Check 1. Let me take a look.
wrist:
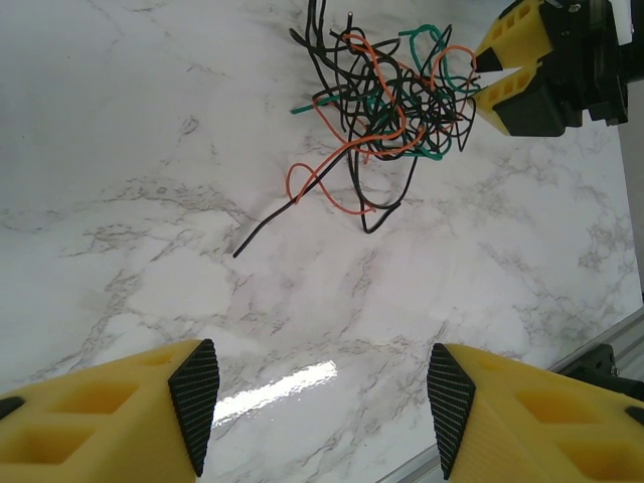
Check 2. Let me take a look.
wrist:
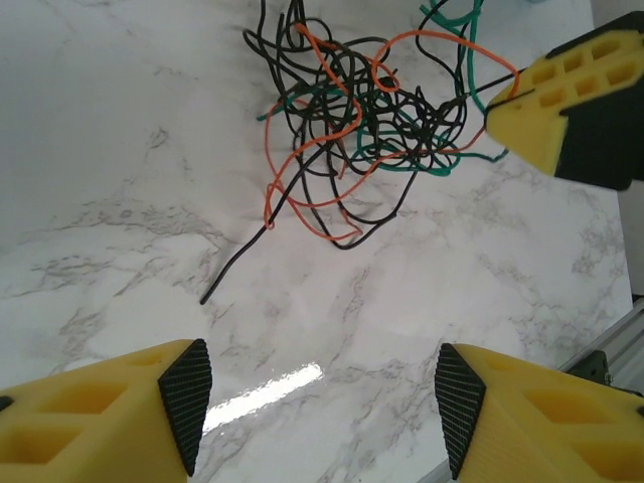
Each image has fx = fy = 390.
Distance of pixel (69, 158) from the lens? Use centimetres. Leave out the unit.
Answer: 18.6
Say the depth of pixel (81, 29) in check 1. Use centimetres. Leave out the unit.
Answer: 21.1
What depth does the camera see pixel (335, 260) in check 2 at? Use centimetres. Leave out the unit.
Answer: 27.2
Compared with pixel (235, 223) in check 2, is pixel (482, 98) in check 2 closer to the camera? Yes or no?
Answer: No.
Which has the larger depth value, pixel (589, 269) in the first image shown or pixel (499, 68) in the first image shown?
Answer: pixel (589, 269) in the first image shown
